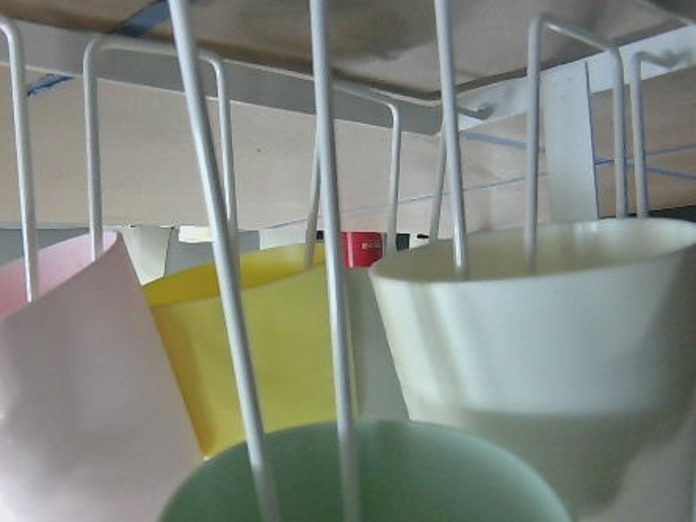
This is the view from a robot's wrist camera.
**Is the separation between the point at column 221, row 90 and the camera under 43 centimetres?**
Yes

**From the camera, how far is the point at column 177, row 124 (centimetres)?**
Somewhere near 34.2 centimetres.

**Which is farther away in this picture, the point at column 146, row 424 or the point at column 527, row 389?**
The point at column 146, row 424 is the more distant one.

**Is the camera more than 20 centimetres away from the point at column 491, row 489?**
No

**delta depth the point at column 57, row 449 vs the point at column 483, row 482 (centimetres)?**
Approximately 2.5 centimetres.

